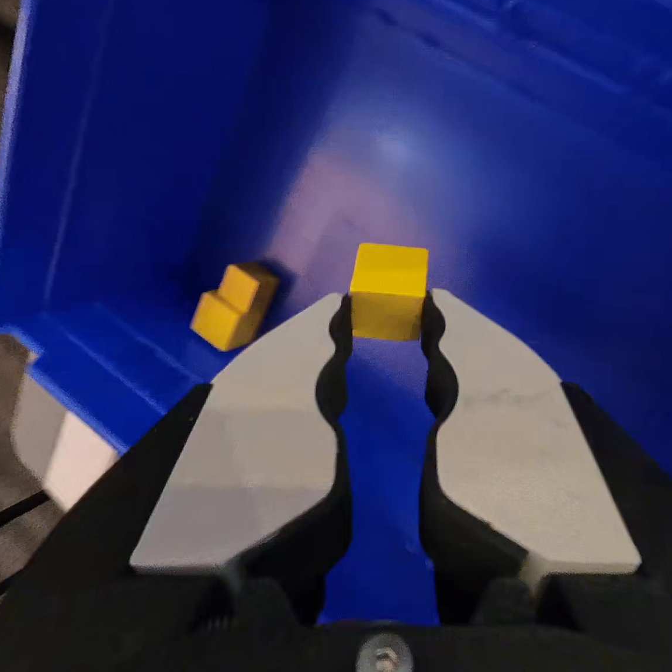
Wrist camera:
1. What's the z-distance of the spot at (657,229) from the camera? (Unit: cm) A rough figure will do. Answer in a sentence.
Its depth is about 18cm.
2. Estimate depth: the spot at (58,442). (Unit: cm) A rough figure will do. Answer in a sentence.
The camera is 41cm from the spot at (58,442).
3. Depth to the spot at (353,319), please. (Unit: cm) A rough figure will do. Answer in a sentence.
It's 13cm away.
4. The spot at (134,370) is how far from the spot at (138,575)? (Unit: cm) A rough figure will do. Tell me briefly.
19cm
